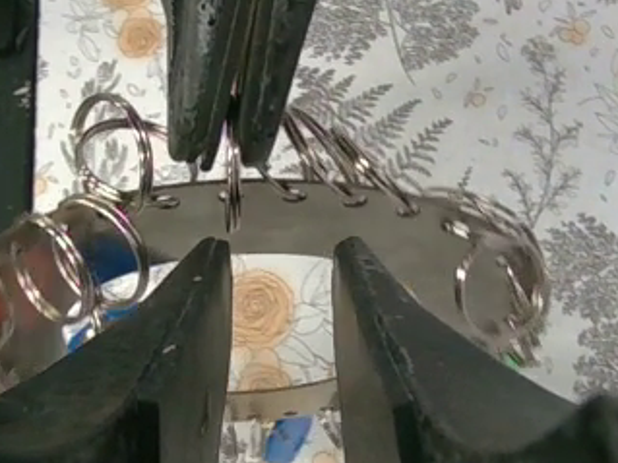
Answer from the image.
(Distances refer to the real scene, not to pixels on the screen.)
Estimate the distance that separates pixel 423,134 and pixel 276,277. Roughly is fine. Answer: Estimated: 11cm.
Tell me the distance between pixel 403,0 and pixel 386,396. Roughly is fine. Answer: roughly 41cm
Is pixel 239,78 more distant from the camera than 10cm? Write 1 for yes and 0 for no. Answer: 1
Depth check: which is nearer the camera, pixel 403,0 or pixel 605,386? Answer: Pixel 605,386 is closest.
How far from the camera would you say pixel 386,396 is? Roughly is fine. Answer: 8cm or so.
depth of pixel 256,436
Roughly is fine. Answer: 39cm or so.
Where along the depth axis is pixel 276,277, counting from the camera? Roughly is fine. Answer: The camera is 42cm from pixel 276,277.
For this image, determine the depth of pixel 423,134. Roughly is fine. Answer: Maybe 44cm.
